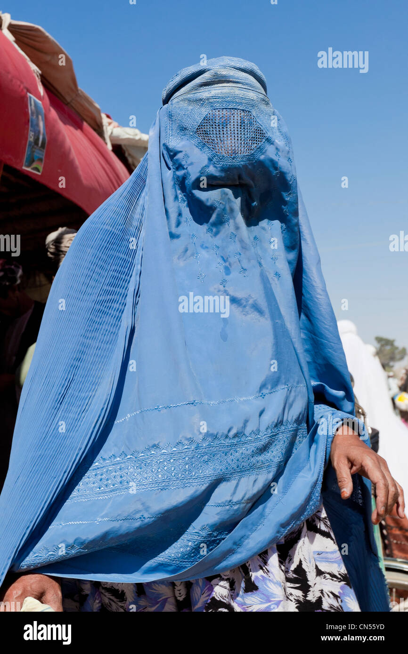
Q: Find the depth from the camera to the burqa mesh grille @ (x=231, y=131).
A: 1.571 m
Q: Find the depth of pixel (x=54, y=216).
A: 3.607 m
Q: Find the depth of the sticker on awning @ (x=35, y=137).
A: 2.417 m
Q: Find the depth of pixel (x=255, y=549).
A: 1.385 m
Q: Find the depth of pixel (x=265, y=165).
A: 1.592 m
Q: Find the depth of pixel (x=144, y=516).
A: 1.333 m
